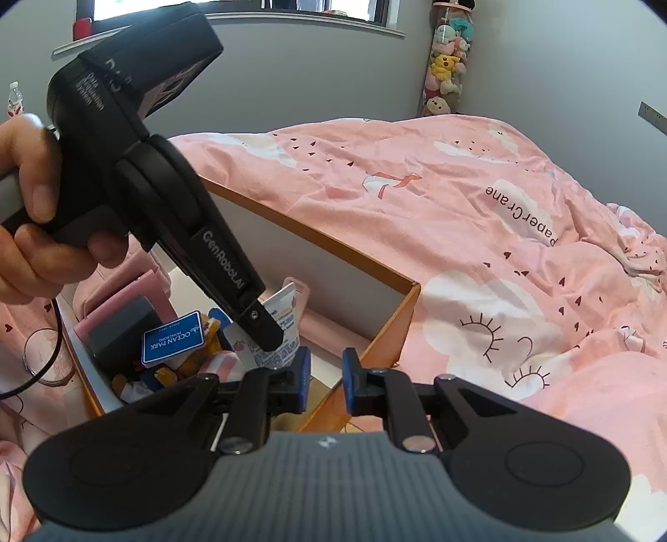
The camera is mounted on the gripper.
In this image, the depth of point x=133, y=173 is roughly 0.087 m.
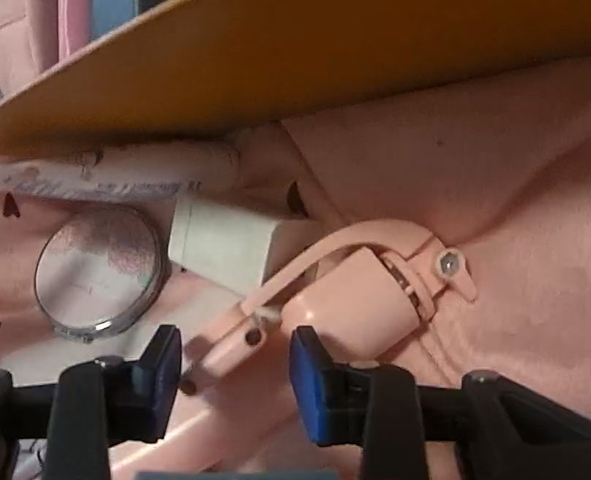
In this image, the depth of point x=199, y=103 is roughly 0.165 m.
